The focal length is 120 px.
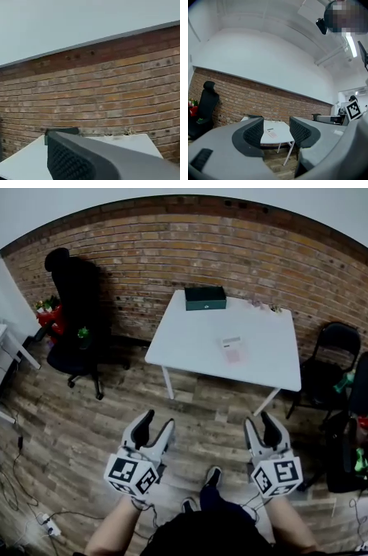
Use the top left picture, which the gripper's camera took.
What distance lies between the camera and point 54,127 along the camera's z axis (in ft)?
3.469

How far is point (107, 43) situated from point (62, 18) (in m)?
0.395

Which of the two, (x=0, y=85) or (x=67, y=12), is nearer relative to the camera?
(x=67, y=12)

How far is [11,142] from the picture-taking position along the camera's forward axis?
44.26 inches

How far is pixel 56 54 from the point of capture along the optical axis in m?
1.043

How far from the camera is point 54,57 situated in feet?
3.435

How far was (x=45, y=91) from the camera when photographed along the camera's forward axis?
106.6 centimetres

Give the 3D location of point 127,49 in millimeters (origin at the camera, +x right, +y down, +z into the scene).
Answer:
(291, -283, 978)

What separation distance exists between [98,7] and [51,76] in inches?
26.07

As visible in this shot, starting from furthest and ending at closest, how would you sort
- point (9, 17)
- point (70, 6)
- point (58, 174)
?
point (9, 17), point (70, 6), point (58, 174)

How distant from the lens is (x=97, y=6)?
2.769 feet

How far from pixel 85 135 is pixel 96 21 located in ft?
2.783

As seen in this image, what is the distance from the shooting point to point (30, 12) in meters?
0.905

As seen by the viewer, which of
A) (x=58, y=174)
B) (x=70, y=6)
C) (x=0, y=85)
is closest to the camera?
(x=58, y=174)

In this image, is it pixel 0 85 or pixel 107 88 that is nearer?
pixel 107 88

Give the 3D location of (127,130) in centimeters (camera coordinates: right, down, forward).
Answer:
(28.2, 28.6, 99.0)

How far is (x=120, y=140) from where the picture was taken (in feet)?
2.878

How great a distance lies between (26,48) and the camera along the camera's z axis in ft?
3.035

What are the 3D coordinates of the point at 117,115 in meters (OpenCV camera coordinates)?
(0.204, 0.181, 0.997)

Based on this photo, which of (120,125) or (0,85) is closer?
(120,125)

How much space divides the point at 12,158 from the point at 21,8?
1.278 m

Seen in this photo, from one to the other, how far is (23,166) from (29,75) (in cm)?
80.2

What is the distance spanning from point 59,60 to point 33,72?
283 millimetres
